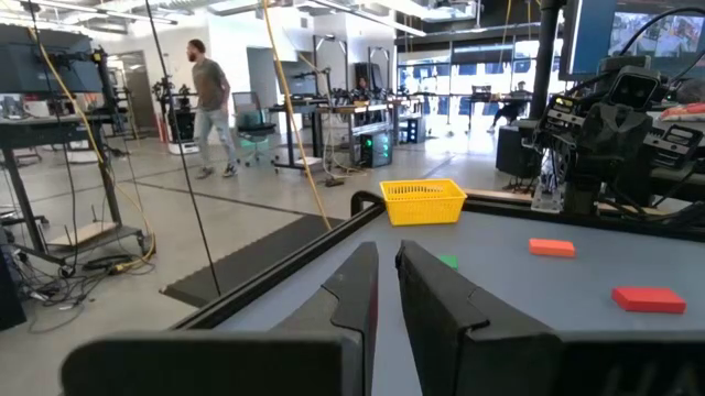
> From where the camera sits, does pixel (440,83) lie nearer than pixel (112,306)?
no
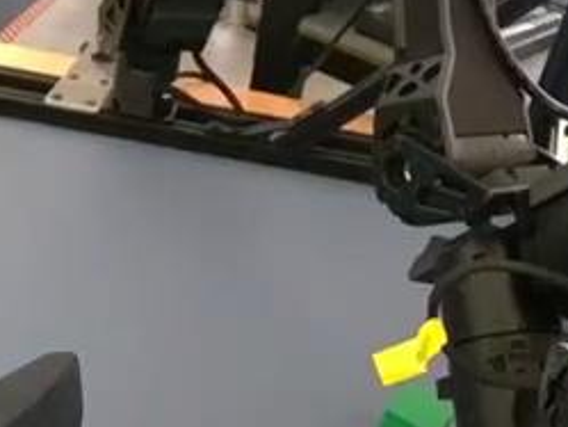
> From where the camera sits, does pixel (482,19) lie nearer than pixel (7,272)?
yes
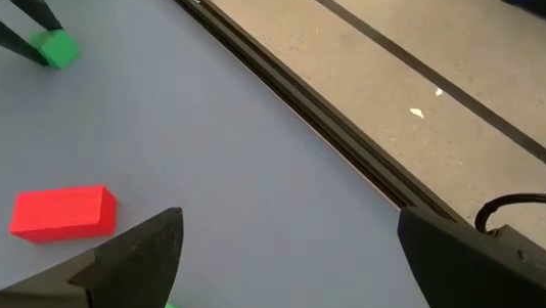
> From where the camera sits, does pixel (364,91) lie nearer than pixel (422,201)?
no
